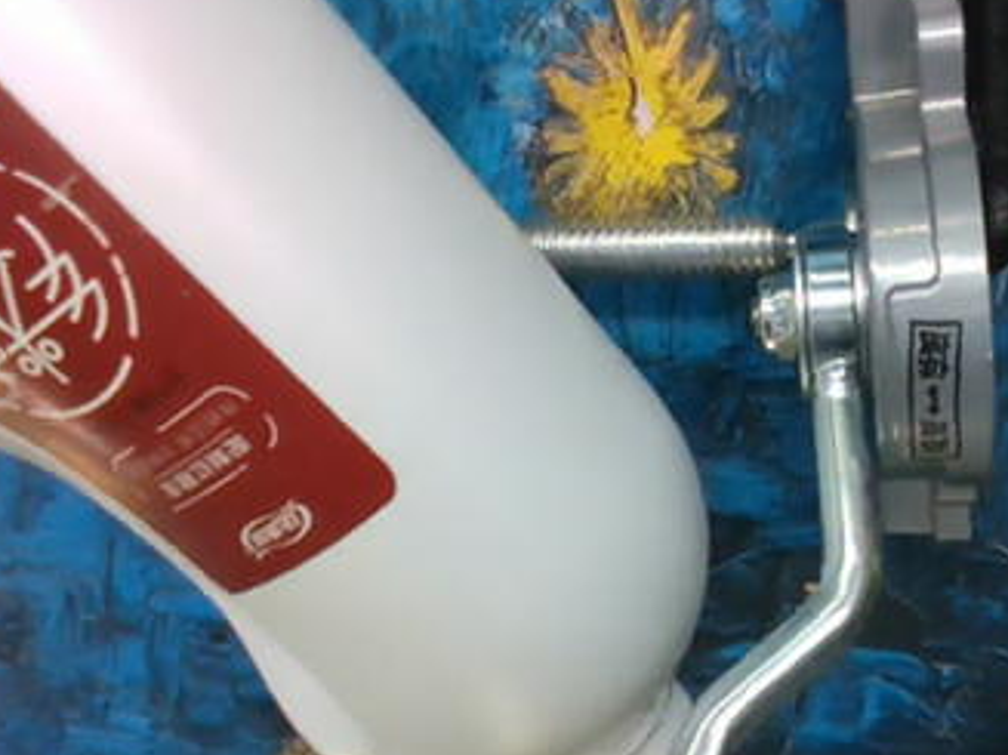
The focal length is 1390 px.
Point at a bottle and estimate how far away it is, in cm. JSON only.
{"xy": [103, 217], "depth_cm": 21.5}
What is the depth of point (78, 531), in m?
0.390
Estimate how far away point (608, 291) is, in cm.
34.0
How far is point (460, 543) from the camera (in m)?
0.251
